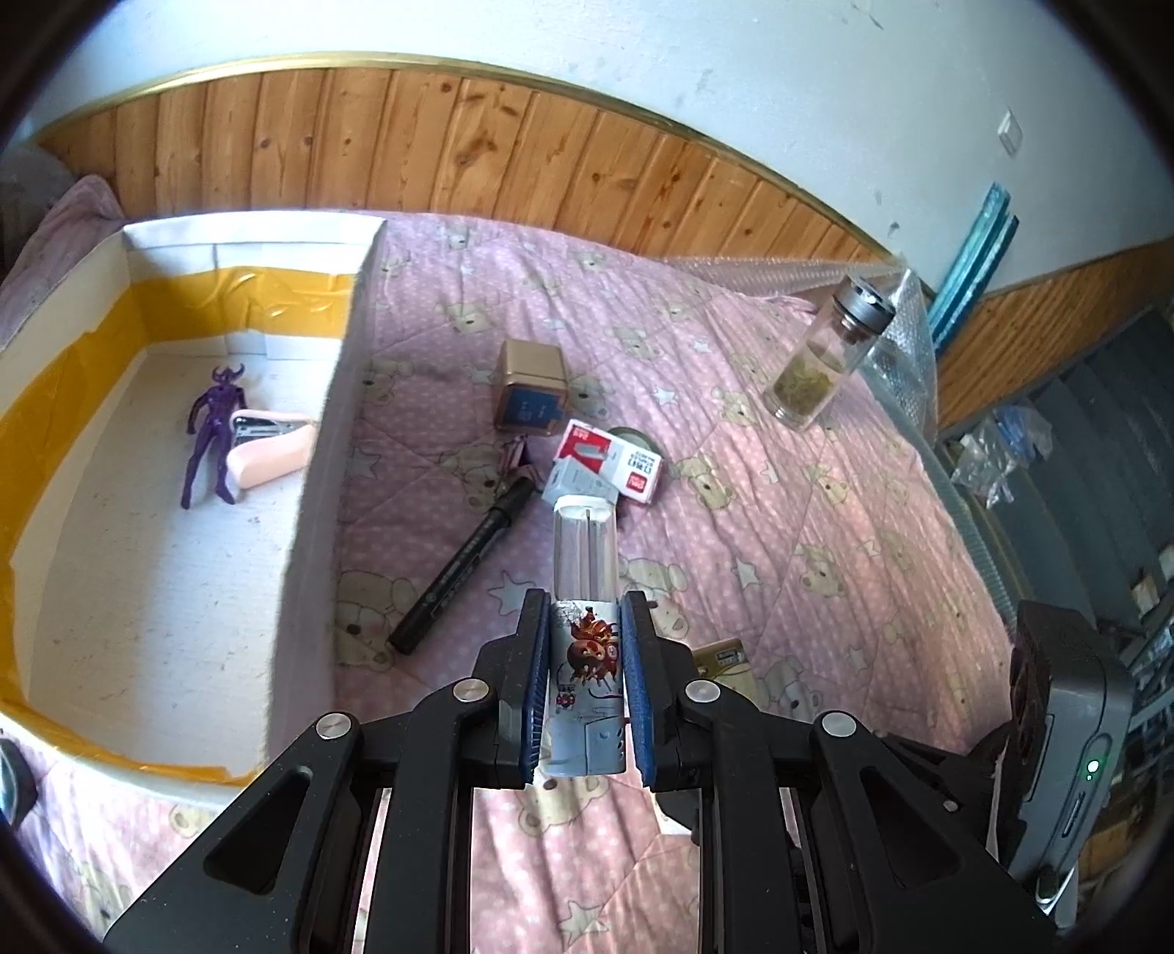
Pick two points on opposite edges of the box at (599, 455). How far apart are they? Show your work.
Physical span ~ 7.2 cm
Opposite edges: (561, 439), (657, 481)
Span in pixels = sqrt((657 - 561)**2 + (481 - 439)**2) = 105 px
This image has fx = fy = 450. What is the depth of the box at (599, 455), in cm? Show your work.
Depth = focal length * physical span / span in pixels = 450 * 7.2 / 105 = 30.9 cm
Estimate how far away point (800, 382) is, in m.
0.456
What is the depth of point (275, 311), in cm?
25.4
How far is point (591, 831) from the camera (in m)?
0.176
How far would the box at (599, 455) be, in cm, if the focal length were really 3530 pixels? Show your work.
Depth = focal length * physical span / span in pixels = 3530 * 7.2 / 105 = 242.1 cm
